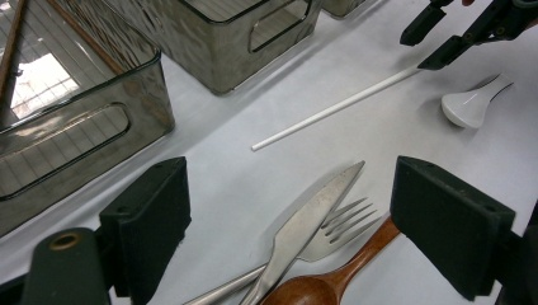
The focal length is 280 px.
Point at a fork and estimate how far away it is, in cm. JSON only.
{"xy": [331, 238], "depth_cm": 20.0}
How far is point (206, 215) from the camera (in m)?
0.20
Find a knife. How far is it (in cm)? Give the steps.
Location: (296, 233)
Opposite edges: (287, 221), (310, 239)
Span in the image = sqrt((310 - 287)^2 + (239 - 221)^2) = 29 px
Physical span: about 2.1 cm
Depth = focal length * physical span / span in the image = 280 * 2.1 / 29 = 20.3 cm
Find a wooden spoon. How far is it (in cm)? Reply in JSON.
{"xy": [315, 289], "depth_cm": 17.2}
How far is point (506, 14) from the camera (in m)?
0.21
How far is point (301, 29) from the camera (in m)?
0.28
